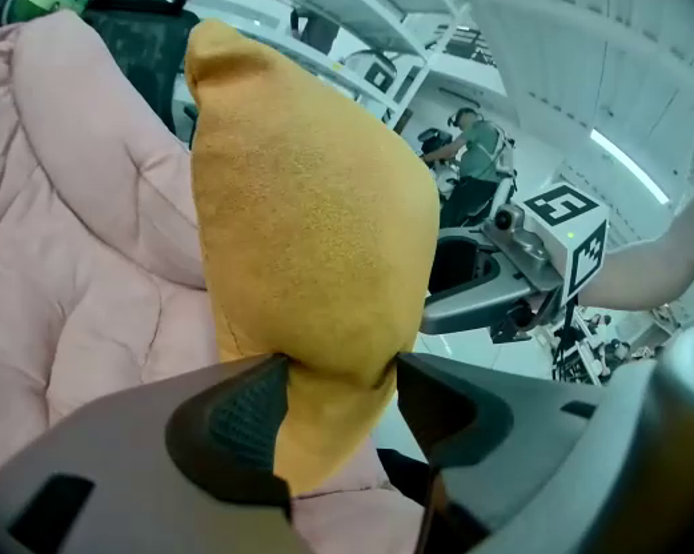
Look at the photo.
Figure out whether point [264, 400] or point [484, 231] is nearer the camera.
Point [264, 400]

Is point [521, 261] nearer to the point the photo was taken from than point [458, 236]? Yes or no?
Yes

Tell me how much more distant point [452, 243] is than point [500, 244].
~2.7 centimetres

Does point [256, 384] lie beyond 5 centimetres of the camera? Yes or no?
Yes

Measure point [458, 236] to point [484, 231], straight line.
~2.8 centimetres

